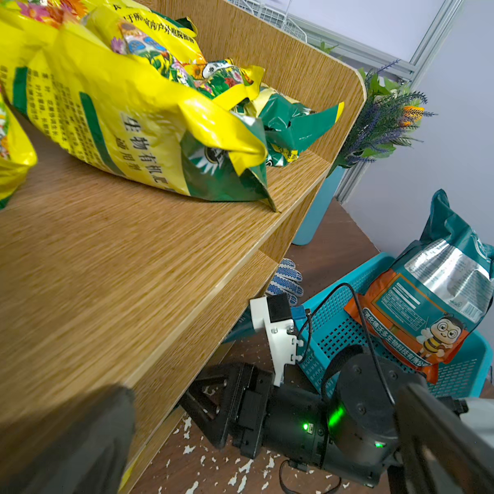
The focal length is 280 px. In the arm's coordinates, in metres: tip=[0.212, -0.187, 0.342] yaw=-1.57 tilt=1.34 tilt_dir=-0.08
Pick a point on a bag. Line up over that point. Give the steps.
Bag: at (427, 301)
Going straight down, the gripper lands at: (255, 404)
Error right in the picture ~ 0.342 m
Error up in the picture ~ 0.240 m
Picture right, in the arm's axes = (cos(yaw), sin(yaw)) = (cos(-1.57), sin(-1.57)) = (0.001, -1.000)
Picture up, in the arm's axes = (-sin(yaw), cos(yaw)) = (1.000, 0.001)
Move = error right * picture right + error up * picture up = 0.342 * (0.001, -1.000) + 0.240 * (1.000, 0.001) = (0.240, -0.342) m
New position = tip + move = (0.212, -0.187) + (0.240, -0.342) = (0.452, -0.529) m
Length of the move = sqrt(0.240**2 + (-0.342)**2) = 0.418 m
Already lined up (within 0.02 m)? 0.418 >= 0.02, so no
